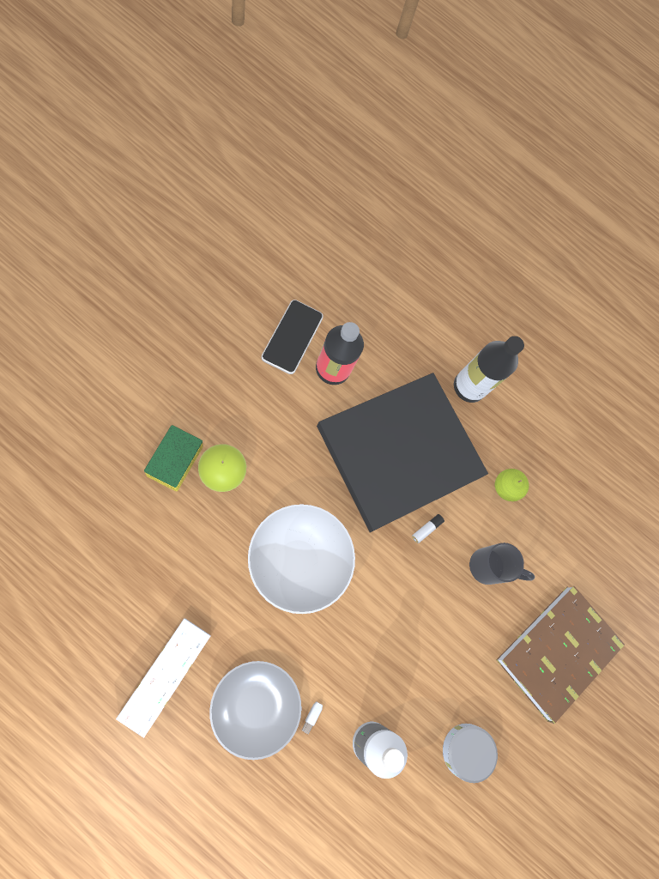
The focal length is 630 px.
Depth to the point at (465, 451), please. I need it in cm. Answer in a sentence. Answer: It's roughly 117.1 cm from the lens.
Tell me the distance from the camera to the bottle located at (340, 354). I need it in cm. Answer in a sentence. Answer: I'd estimate 107.6 cm.
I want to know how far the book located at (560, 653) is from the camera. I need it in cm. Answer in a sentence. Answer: Its depth is about 110.2 cm.
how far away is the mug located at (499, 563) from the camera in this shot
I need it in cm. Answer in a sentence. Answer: The camera is 115.0 cm from the mug located at (499, 563).
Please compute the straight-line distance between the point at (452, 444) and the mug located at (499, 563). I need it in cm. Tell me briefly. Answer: About 23.5 cm, straight-line.
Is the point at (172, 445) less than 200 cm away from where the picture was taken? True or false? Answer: true
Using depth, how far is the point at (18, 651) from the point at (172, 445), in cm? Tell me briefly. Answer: Roughly 39.8 cm in a straight line.
